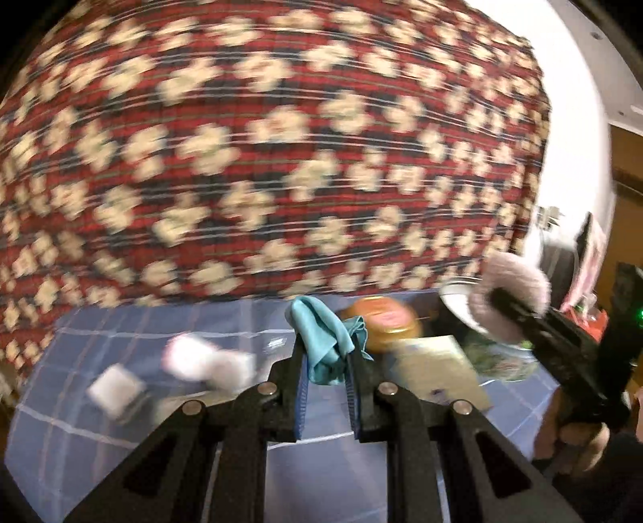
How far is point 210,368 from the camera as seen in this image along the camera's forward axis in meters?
0.249

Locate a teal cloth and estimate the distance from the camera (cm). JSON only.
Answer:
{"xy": [322, 338], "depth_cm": 10.8}

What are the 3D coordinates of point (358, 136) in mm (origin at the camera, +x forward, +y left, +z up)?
(342, -54, 220)

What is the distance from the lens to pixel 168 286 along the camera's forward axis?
0.361 metres

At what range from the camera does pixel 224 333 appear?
347mm

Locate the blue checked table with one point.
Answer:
(121, 423)

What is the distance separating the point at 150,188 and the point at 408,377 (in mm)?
413

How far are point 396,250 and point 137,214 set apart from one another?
48.0cm

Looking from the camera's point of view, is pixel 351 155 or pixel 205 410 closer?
pixel 205 410

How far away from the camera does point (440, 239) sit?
0.534m

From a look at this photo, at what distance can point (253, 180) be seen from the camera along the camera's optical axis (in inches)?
12.68

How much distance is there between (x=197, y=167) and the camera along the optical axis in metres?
0.282

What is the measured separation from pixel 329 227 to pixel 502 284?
0.290 meters

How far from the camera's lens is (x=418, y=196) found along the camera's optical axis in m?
0.446

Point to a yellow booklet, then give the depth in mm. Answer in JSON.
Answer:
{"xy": [438, 370], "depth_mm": 247}

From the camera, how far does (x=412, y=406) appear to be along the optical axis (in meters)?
0.064

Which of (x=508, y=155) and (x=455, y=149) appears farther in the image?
(x=508, y=155)

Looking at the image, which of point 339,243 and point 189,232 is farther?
point 339,243

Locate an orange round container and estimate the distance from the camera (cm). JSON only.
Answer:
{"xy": [386, 326], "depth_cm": 33.1}

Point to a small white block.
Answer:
[115, 388]

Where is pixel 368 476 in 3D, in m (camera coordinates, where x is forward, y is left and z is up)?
(0.179, -0.043, -0.191)

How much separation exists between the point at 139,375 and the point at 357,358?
0.302m
